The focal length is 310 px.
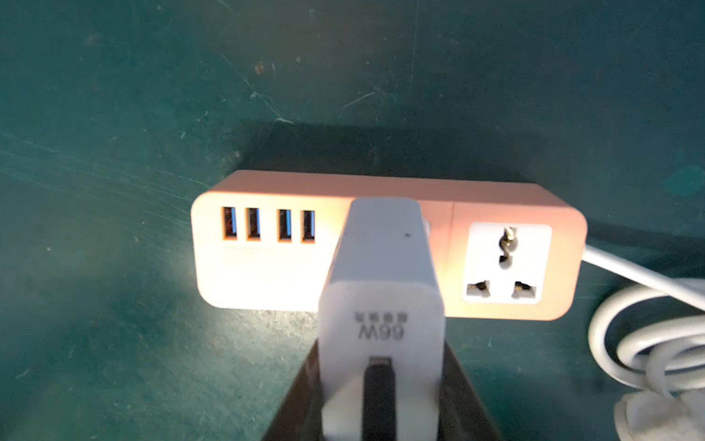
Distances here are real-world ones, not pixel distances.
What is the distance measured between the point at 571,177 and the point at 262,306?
15.3cm

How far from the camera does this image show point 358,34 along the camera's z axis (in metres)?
0.128

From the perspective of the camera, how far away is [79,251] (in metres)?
0.171

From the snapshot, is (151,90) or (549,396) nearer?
(151,90)

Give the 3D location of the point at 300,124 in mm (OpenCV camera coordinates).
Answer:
(-24, -42, 143)

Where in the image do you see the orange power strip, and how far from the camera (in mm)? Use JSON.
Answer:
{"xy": [506, 204], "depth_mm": 124}

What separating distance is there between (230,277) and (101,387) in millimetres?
129

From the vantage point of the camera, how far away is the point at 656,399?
0.514ft

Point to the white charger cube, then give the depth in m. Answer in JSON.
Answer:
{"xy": [381, 286], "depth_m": 0.066}

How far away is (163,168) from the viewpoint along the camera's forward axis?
0.504ft

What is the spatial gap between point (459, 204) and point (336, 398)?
8.1cm

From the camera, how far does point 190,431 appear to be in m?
0.207

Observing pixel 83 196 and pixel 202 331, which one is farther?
pixel 202 331

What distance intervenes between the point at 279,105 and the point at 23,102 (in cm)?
11.6

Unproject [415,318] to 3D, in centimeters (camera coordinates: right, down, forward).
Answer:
(1.3, 1.8, 6.7)

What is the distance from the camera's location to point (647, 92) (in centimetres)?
12.9

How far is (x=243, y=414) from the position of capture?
0.659 feet

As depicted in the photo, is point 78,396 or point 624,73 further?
point 78,396

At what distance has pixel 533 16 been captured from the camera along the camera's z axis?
0.122 m
